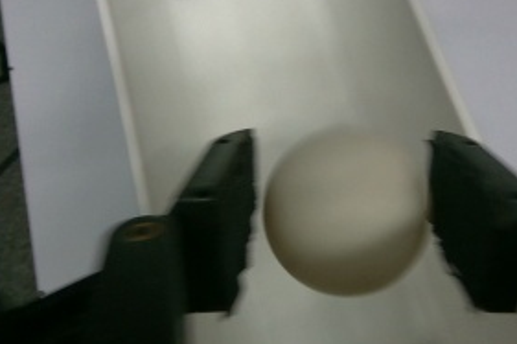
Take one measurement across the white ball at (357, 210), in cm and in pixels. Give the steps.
Actual size ≈ 3.9 cm
Endpoints: (264, 210), (427, 210)
Size in pixels = 427 − 264 = 163 px
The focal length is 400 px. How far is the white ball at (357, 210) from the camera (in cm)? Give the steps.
Distance = focal length × actual size ÷ size in pixels = 400 × 3.9 ÷ 163 = 9.6 cm
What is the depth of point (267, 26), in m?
0.22
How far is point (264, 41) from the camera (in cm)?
21.8
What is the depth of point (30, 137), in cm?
21.0
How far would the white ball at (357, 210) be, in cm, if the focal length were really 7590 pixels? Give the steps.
Distance = focal length × actual size ÷ size in pixels = 7590 × 3.9 ÷ 163 = 181.6 cm
